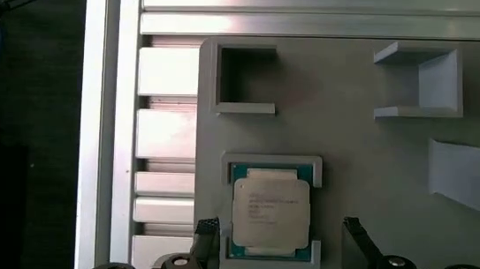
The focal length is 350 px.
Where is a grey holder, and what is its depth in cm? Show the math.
Pixel: (429, 69)
Edges: (417, 46), (418, 116)
Apparent size = sqrt((418 - 417)^2 + (116 - 46)^2) = 70 px
True size ≈ 3.6 cm
Distance from the camera = focal length * true size / apparent size = 350 * 3.6 / 70 = 18.0 cm
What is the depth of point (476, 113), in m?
0.212
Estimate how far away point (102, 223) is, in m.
0.222
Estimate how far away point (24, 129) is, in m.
1.075
